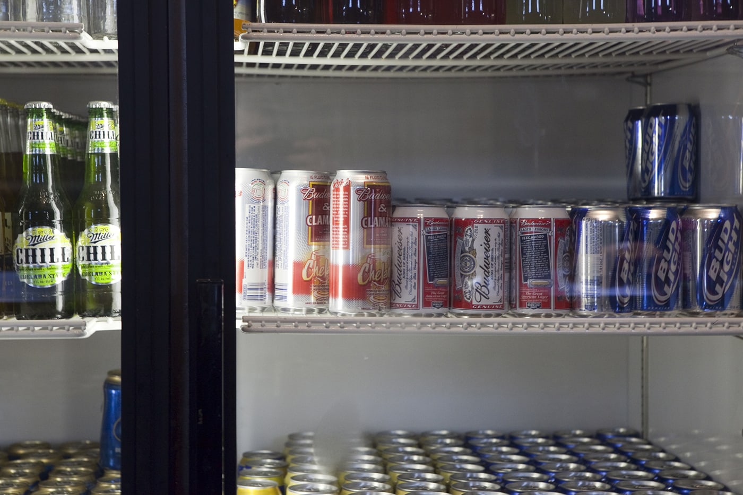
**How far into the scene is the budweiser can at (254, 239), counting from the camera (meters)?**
1.182 m

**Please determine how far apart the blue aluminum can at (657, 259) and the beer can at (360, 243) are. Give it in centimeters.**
32.6 cm

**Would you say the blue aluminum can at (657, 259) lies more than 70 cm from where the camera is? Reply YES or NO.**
YES

